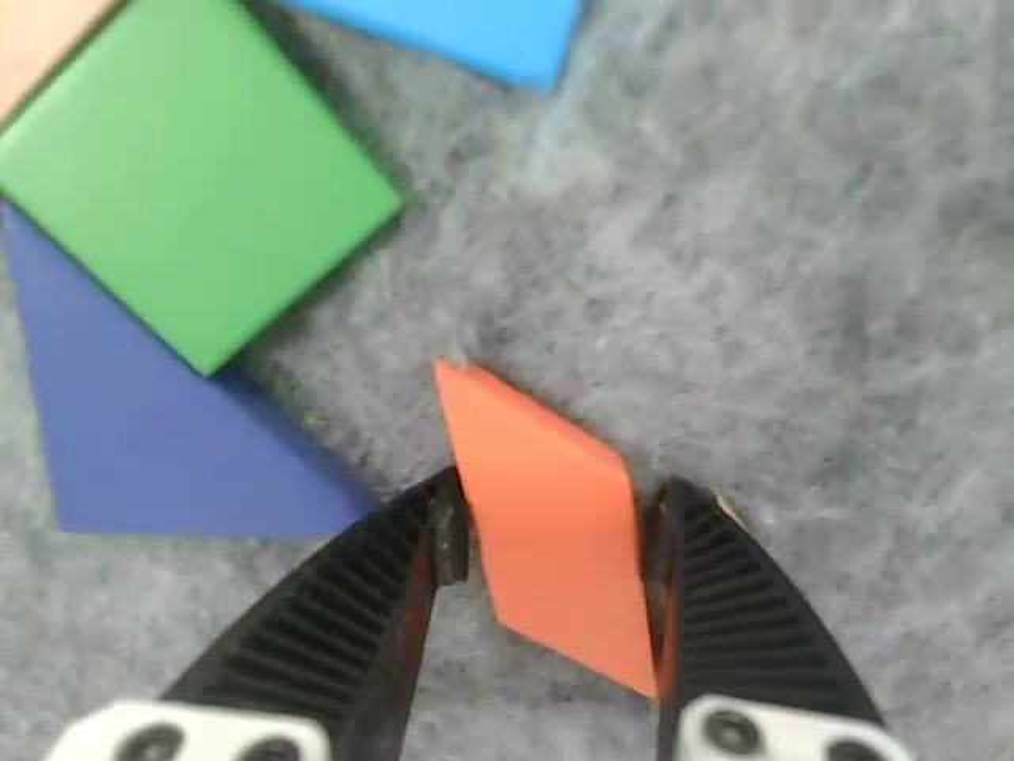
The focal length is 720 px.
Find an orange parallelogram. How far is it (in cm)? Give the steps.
Pixel: (555, 531)
Edge pixels: (480, 545), (634, 505)
Span in the image = √((634 - 480)² + (545 - 505)²) = 159 px
True span ≈ 2.6 cm
Distance = focal length × true span / span in the image = 720 × 2.6 / 159 = 11.8 cm
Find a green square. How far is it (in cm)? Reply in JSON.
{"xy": [182, 176], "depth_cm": 8.7}
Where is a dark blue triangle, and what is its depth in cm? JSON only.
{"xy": [151, 436], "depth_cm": 10.1}
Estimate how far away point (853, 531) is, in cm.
12.8
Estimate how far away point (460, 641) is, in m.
0.133
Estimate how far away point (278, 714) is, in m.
0.077
